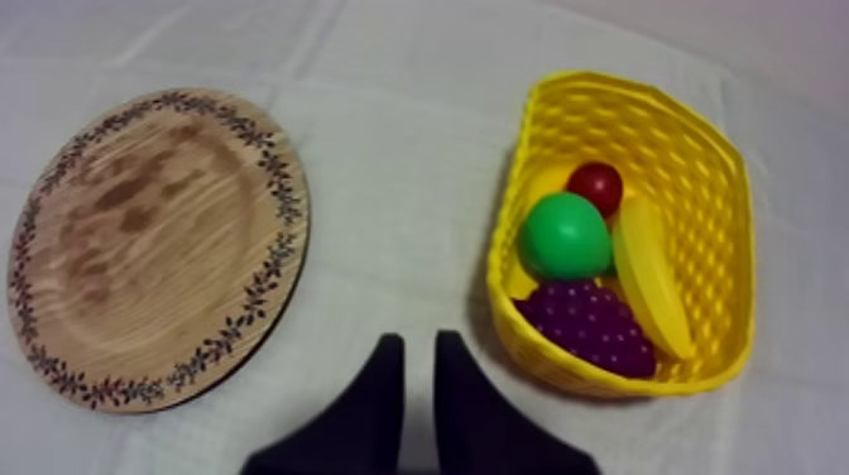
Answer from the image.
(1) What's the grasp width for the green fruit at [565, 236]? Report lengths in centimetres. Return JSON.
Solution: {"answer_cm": 6.3}
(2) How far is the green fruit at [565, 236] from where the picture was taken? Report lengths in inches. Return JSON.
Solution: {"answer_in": 12.8}
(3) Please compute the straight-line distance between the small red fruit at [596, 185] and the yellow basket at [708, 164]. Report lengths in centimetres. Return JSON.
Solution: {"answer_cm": 9.3}
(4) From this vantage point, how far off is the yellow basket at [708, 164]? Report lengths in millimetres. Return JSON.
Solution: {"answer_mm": 335}
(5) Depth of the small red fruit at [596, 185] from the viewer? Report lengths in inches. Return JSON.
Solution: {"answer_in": 14.1}
